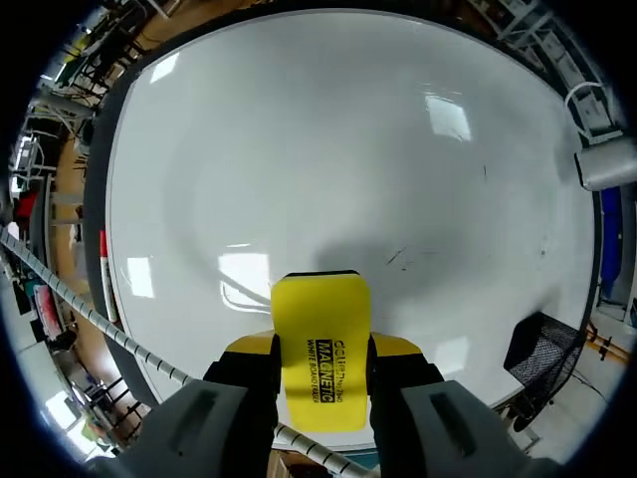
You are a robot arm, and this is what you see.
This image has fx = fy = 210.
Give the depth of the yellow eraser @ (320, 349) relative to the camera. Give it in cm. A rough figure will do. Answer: 9 centimeters
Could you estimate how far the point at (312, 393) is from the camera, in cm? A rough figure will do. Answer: 9 centimeters
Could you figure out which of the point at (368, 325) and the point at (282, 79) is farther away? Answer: The point at (282, 79)
